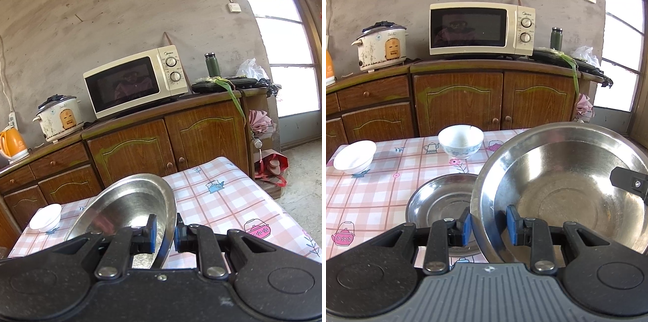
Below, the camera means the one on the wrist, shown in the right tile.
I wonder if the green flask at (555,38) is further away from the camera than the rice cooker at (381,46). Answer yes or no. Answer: Yes
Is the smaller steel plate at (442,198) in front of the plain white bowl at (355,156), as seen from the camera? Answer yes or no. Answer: Yes
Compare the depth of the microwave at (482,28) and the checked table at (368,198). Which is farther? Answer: The microwave.
